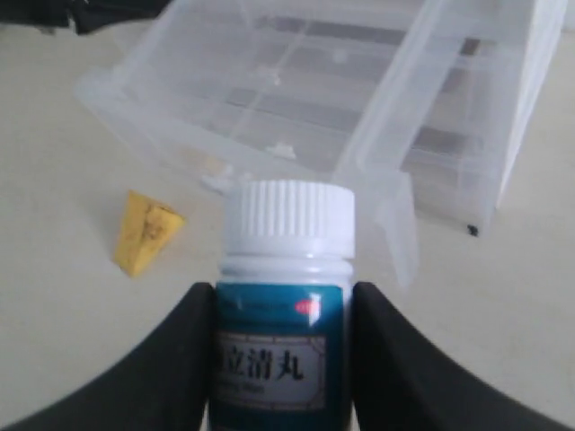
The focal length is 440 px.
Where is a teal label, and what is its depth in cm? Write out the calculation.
Position in the image: (278, 377)
Edge pixels: (216, 357), (343, 357)
Apparent span = 343 - 216 = 127 px
Physical span: about 2.9 cm
Distance from the camera = focal length * physical span / apparent span = 440 * 2.9 / 127 = 10.0 cm
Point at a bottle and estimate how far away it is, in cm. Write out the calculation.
Position in the image: (284, 286)
Edge pixels: (218, 304), (350, 307)
Apparent span = sqrt((350 - 218)^2 + (307 - 304)^2) = 132 px
Physical span: about 3.1 cm
Distance from the camera = focal length * physical span / apparent span = 440 * 3.1 / 132 = 10.3 cm
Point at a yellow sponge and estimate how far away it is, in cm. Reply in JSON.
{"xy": [150, 224], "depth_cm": 40.3}
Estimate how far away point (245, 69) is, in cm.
36.9
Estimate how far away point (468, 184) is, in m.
0.34
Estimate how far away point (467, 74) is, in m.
0.27
